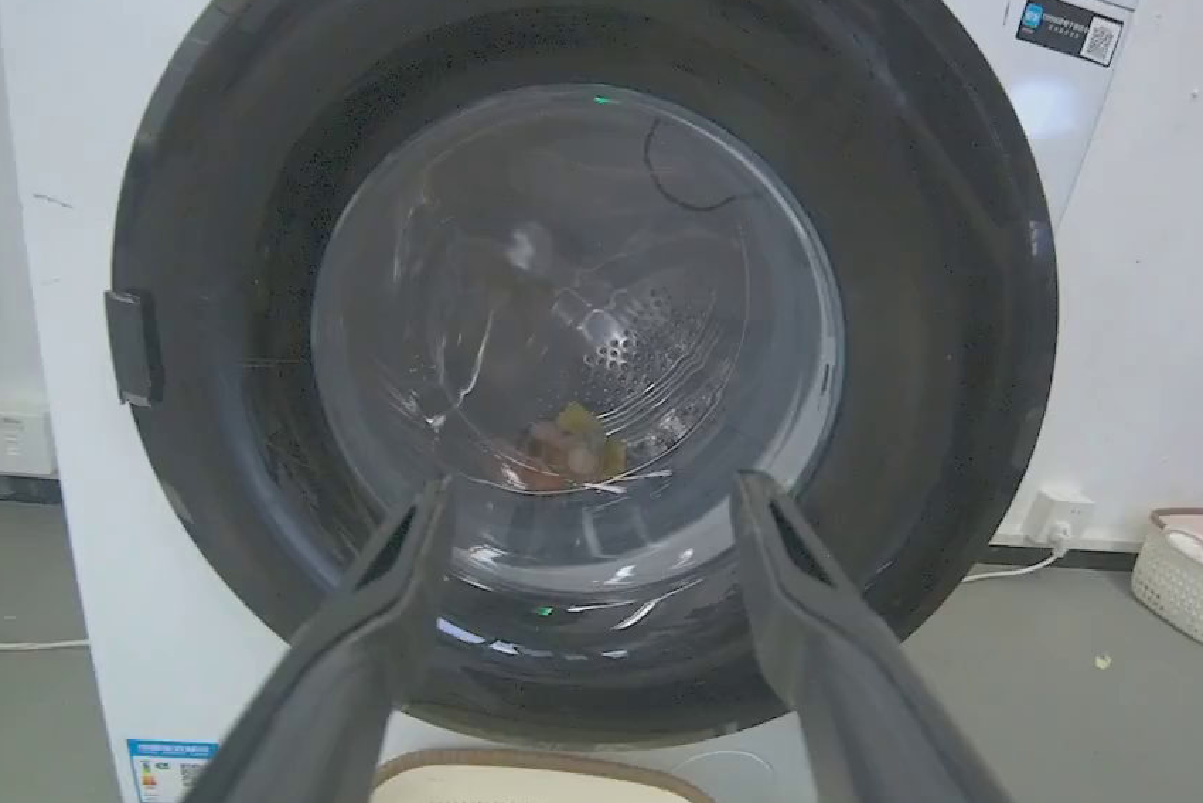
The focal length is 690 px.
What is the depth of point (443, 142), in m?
0.39
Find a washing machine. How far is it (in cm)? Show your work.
Location: (563, 231)
Edge pixels: (48, 394), (1045, 394)
Apparent size = 1045 - 48 = 997 px
Physical size ≈ 58.4 cm
Distance = focal length * physical size / apparent size = 690 * 58.4 / 997 = 40.4 cm
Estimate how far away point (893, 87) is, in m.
0.34
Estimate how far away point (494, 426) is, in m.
0.49
